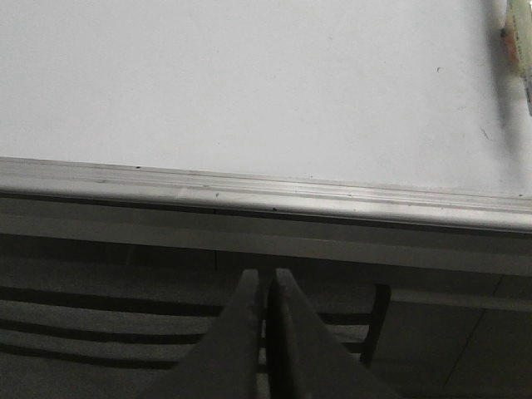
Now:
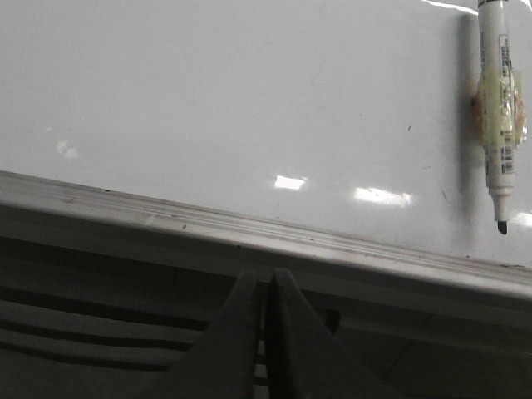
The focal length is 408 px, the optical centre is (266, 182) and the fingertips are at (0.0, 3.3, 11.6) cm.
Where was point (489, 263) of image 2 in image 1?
out of view
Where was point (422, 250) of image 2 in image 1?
[470, 194]
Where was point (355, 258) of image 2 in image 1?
[398, 208]
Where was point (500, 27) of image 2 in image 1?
out of view
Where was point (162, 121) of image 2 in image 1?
[184, 94]
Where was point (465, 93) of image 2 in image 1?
[492, 26]
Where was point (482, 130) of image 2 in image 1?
[517, 59]
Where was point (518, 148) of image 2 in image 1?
out of view
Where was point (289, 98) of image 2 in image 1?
[309, 54]
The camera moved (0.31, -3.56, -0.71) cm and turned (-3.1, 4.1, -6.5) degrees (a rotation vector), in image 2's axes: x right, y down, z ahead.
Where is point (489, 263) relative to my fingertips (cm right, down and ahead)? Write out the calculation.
Same point in image 1: out of view, so can't triangulate
Depth by eye: about 25.6 cm
Right of the camera: about 13.8 cm
Down from the camera: about 5.0 cm
Offset = (right, down, depth) - fingertips = (13.8, 5.0, 25.6) - (0.0, 3.3, 11.6) = (13.8, 1.7, 14.0) cm
Between the fingers? no
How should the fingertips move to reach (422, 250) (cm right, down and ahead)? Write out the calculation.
Same point in image 1: (470, 194)
Lens distortion: small
Corrected for the turn = (470, 194) rotated by (3.1, -4.1, 6.5) degrees = (433, 193)
Shift in y = 193 - 250 = -57 px
Pixels from centre = 193 - 182 = 11 px
Depth = (focal length * move down - pixels from centre * move ahead) / shift = (408 * (-3.56) - 11 * (-0.71)) / (-57) = (-1452.48 - (-7.81)) / (-57) = -1444.67 / (-57) = 25.3 cm
Right of the camera = (x - centre x) * depth / focal length = (422 - 266) * 25.3 / 408 = 9.7 cm
Down from the camera = (y - centre y) * depth / focal length = (250 - 182) * 25.3 / 408 = 4.2 cm
Offset = (right, down, depth) - fingertips = (9.7, 4.2, 25.3) - (0.0, 3.3, 11.6) = (9.7, 0.9, 13.7) cm
Between the fingers? no
